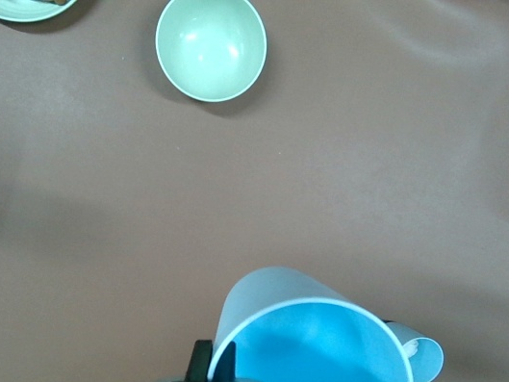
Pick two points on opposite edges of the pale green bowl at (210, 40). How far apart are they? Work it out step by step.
True size ≈ 13.4 cm
Edge pixels: (157, 50), (266, 50)
Size in the image = 266 - 157 = 109 px
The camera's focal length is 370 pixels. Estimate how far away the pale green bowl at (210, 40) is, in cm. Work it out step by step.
Depth = focal length · true size / size in the image = 370 · 13.4 / 109 = 45.5 cm
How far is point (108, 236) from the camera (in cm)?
53.2
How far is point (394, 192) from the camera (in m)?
0.568
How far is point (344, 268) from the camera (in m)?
0.581
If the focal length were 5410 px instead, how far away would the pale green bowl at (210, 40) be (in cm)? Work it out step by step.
Depth = focal length · true size / size in the image = 5410 · 13.4 / 109 = 665.1 cm
